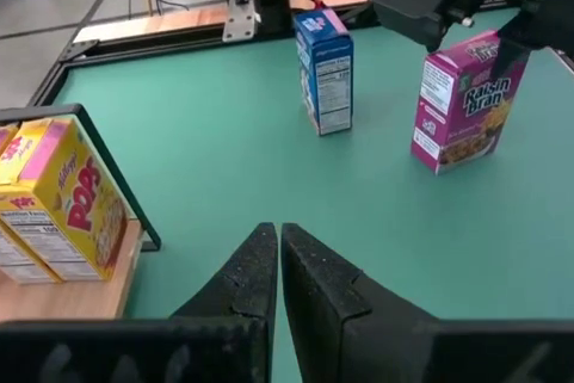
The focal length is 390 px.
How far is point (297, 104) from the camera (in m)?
0.506
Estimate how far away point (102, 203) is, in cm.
31.4
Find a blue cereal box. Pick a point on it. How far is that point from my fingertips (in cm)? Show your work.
Where the fingertips would meet: pixel (279, 239), depth ≈ 11.0 cm
Blue cereal box: pixel (327, 70), depth ≈ 39.8 cm
Forward = object depth - fingertip depth = 39.8 - 11.0 = 28.8 cm
Right of the fingertips ≈ 7.7 cm
Down from the fingertips ≈ -12.3 cm
Total distance = √(forward² + right² + down²) = √(28.8² + 7.7² + (-12.3)²) = 32.2 cm
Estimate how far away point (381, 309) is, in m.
0.061
